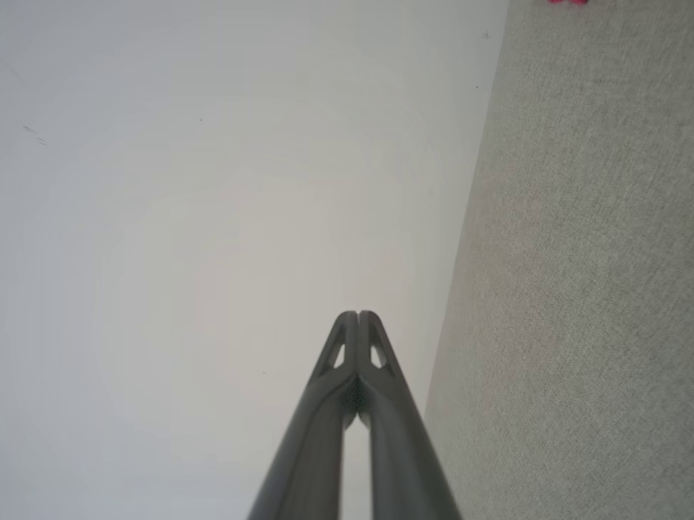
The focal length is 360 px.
Q: Which is the more distant of the spot at x=425, y=44 and the spot at x=608, y=218?
A: The spot at x=425, y=44.
Q: Camera-to-spot at x=50, y=47 range in millimetres?
A: 424 mm.
Q: Could you estimate how far the spot at x=44, y=143 is from the camera in millimetres?
A: 480 mm.
Q: For my depth test, please say which of the spot at x=232, y=256 and the spot at x=249, y=55 is the farther object.
A: The spot at x=232, y=256.
Q: From this vantage point, how far off is the spot at x=403, y=49 in millimetres?
A: 480 mm.
Q: In the actual world, the spot at x=232, y=256 is how far from the spot at x=608, y=218 in millimetres?
A: 522 mm.
